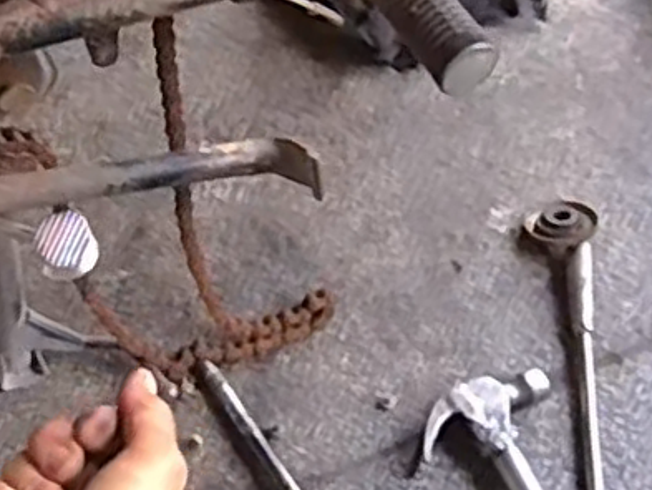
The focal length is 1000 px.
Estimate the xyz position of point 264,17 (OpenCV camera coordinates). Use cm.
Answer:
(-6.1, -22.4, 99.5)

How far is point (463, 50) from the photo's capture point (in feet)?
1.555

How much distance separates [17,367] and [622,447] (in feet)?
1.587

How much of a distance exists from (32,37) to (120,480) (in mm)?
263

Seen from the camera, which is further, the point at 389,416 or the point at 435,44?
the point at 389,416

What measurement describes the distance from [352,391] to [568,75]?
0.399 meters

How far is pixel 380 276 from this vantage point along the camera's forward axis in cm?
86.5

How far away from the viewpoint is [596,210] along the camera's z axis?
0.918 metres

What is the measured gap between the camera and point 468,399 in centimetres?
78.3

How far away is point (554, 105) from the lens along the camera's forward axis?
0.978 m

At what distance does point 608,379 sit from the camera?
83.4 centimetres

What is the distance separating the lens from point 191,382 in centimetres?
79.8

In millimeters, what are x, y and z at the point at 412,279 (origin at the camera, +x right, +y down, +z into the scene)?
(73, 30, 865)

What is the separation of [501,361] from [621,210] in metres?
0.197

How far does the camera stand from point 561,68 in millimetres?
1002

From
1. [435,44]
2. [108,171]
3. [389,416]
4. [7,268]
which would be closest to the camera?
[435,44]

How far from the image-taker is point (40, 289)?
845 mm

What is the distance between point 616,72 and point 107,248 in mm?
521

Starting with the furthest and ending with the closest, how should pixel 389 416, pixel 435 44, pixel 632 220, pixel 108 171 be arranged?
pixel 632 220 > pixel 389 416 > pixel 108 171 > pixel 435 44

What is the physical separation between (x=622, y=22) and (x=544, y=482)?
491mm

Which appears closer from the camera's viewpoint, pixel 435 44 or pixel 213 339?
pixel 435 44

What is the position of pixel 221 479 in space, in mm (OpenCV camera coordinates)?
(-81, 181, 766)

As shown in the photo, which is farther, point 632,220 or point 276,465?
point 632,220
